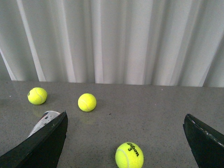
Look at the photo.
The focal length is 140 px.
Operator: how much distance between gripper fingers and the tennis ball located at (129, 155)
I need it in cm. Tell me briefly.
Robot: 25.4 centimeters from the fingertips.
